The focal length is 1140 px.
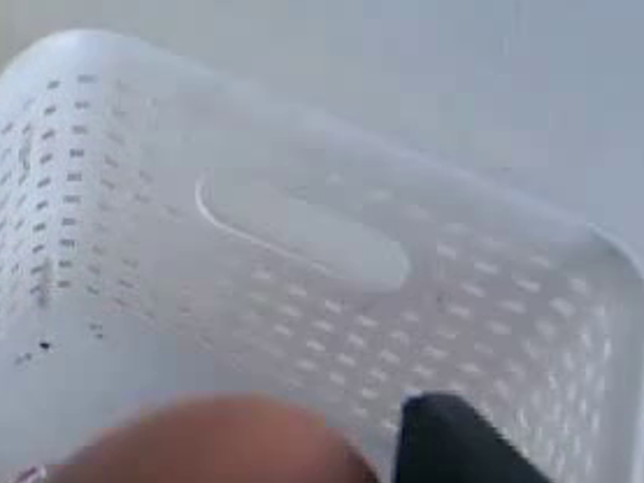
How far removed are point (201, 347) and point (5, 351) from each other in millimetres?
52

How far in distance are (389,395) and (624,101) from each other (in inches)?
3.61

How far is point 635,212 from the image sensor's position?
0.983 feet

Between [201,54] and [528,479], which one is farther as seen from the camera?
[201,54]

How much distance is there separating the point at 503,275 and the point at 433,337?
1.07 inches

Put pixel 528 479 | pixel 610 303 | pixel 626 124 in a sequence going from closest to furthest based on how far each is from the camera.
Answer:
pixel 528 479 < pixel 610 303 < pixel 626 124

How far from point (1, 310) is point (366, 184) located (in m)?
0.102

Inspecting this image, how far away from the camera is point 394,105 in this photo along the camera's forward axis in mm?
301

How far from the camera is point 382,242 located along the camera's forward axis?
0.271 meters

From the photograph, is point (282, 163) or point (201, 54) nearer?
point (282, 163)

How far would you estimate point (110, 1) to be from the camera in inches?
12.09

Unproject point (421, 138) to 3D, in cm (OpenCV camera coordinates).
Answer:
(2.6, -2.7, 30.4)

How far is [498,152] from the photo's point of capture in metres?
0.300

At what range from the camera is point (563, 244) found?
0.256 meters

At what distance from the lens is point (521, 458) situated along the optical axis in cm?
10.4

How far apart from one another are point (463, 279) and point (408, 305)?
1.7 cm

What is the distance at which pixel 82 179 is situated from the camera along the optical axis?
0.282 metres

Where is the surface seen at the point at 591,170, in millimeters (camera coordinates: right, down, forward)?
(66, -18, 295)

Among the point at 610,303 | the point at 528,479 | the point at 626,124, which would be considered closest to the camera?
the point at 528,479

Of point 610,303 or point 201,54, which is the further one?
point 201,54

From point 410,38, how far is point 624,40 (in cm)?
4.9

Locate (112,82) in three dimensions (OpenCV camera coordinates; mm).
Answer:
(-49, -37, 264)

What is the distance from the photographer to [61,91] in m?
0.261
